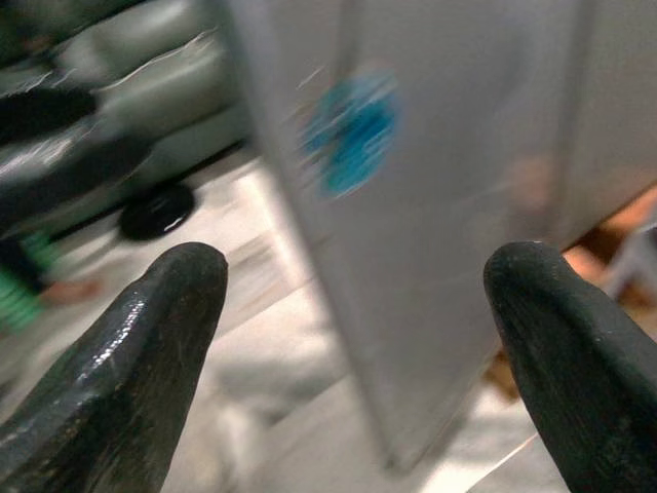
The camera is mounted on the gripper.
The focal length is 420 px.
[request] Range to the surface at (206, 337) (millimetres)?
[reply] 91 mm
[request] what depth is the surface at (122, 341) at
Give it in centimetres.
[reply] 6.3 cm
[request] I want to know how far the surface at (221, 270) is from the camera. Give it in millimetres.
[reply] 100 mm
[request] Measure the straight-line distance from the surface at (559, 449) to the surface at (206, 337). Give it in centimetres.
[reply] 7.2 cm
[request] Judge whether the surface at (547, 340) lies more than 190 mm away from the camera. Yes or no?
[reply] No
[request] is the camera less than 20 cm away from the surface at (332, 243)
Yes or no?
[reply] No
